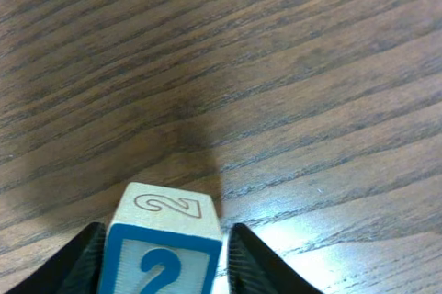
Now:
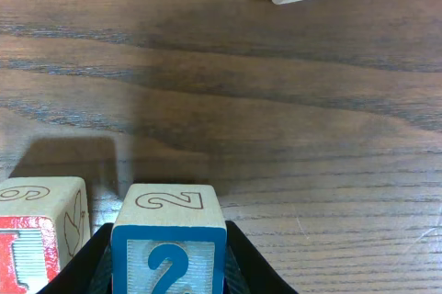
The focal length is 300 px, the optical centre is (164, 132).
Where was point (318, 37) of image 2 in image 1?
out of view
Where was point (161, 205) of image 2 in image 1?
moved
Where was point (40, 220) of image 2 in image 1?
out of view
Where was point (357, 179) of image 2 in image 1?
out of view
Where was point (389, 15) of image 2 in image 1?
out of view
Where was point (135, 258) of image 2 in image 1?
moved
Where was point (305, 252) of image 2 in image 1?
out of view
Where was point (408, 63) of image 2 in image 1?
out of view
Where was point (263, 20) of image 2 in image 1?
out of view
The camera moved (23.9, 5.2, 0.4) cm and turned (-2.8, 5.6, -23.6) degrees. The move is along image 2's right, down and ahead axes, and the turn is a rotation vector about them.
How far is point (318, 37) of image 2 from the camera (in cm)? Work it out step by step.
Match in image 1: out of view, so can't triangulate
Estimated depth ≈ 9.7 cm
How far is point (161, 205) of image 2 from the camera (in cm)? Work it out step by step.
Match in image 1: it moved, so can't triangulate
Estimated depth ≈ 8.6 cm
